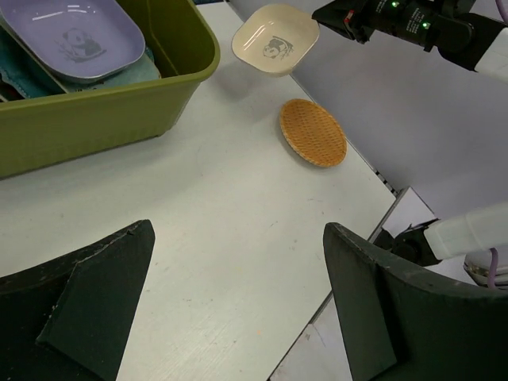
Input: Should the TCP slide left or right to align with the bin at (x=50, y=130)?
[A] left
[B] right
Output: A
Input: What's the camera's distance to the bin?
[A] 507mm
[B] 334mm
[C] 770mm
Output: B
Input: How far does the camera sit from the lavender plate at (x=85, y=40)?
[A] 418mm
[B] 77mm
[C] 136mm
[D] 238mm
Output: A
Input: Horizontally speaking, is the lavender plate right of the tool tip?
[A] Yes
[B] No
Output: B
